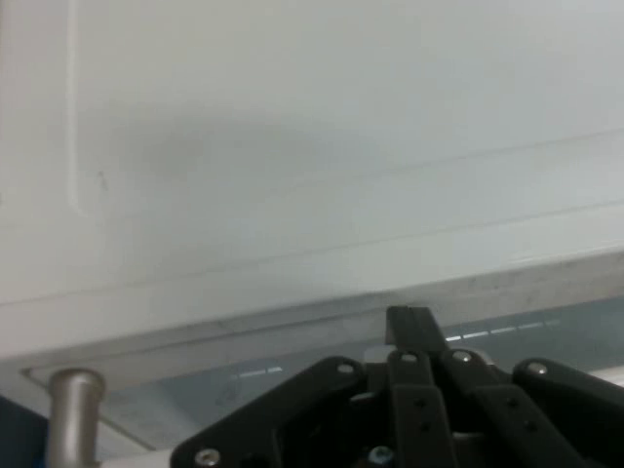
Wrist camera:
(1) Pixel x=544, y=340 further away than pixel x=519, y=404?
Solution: Yes
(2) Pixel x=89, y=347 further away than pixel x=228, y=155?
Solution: No
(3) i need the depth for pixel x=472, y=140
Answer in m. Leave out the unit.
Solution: 0.253
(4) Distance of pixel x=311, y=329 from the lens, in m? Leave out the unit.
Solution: 0.238
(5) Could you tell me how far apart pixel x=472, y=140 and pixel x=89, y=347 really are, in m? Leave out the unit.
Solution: 0.175
